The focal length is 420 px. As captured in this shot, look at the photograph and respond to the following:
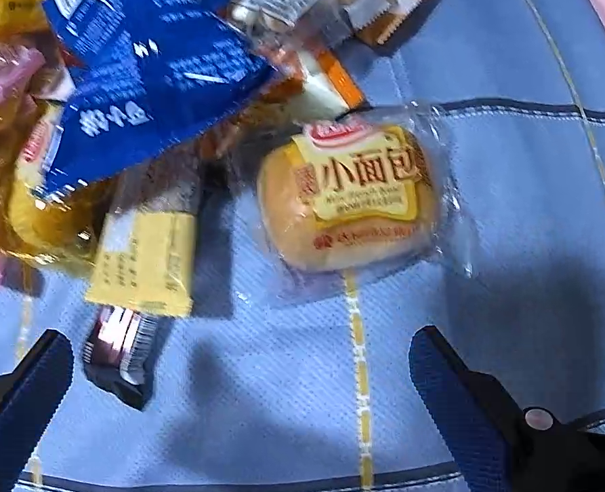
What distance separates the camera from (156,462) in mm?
154

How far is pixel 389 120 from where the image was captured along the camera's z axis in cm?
18.8

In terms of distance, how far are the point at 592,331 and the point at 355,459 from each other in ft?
0.420

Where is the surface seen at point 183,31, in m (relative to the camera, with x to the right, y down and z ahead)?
(-0.038, -0.072, 0.123)

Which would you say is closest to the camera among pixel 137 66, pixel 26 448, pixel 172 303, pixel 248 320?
pixel 26 448

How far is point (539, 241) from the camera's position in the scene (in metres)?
0.176

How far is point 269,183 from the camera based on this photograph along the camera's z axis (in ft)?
0.514

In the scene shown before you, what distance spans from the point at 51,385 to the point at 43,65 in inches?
5.99

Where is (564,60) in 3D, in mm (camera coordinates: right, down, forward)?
(167, -108, 203)

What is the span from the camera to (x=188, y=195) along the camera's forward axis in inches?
5.97

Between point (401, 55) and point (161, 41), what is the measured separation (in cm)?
13.0

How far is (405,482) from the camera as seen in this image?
5.99 inches

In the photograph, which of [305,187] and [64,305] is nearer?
[305,187]

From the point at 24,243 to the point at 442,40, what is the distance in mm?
234

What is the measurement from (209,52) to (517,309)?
0.164 meters

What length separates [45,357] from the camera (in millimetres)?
87

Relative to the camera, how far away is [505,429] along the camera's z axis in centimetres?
7.2

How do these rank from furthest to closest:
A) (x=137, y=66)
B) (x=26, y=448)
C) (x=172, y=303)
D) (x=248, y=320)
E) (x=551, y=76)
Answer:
1. (x=551, y=76)
2. (x=248, y=320)
3. (x=172, y=303)
4. (x=137, y=66)
5. (x=26, y=448)

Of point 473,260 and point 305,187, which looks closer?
point 305,187

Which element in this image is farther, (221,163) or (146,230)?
(221,163)

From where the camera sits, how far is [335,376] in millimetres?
163

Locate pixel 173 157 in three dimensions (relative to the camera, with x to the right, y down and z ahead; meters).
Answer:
(-0.051, -0.035, 0.158)

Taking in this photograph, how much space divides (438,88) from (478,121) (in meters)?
0.026
